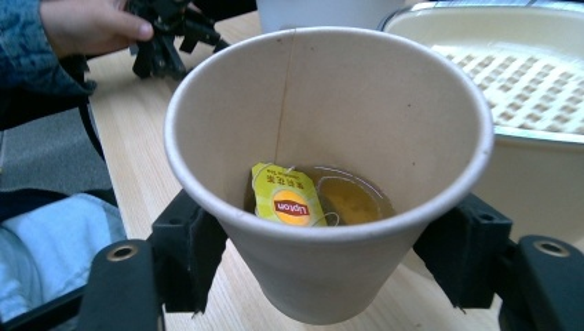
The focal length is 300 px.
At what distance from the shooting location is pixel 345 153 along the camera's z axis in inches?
4.99

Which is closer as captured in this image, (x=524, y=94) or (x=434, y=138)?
(x=434, y=138)

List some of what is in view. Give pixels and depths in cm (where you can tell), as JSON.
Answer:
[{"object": "yellow Lipton tea bag tag", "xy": [287, 199]}, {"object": "tan paper cup", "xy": [329, 171], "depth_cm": 13.6}]

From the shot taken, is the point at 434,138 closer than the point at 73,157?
Yes

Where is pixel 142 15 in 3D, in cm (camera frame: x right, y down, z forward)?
(-16.8, -16.8, 33.5)

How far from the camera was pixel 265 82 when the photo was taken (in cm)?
9.5

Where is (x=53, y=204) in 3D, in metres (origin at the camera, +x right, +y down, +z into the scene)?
(-0.267, 0.044, 0.332)

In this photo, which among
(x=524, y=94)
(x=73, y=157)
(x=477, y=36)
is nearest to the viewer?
(x=524, y=94)

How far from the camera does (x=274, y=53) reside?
91mm

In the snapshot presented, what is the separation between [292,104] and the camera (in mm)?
108

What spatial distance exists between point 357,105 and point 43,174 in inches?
61.45

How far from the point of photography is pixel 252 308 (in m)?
0.198

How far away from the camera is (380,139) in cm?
10.5

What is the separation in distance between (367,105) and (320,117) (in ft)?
0.069

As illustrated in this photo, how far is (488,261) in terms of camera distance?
0.070 metres

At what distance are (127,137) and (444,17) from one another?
324 millimetres

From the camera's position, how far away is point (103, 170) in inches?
48.62

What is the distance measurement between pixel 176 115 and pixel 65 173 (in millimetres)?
1489
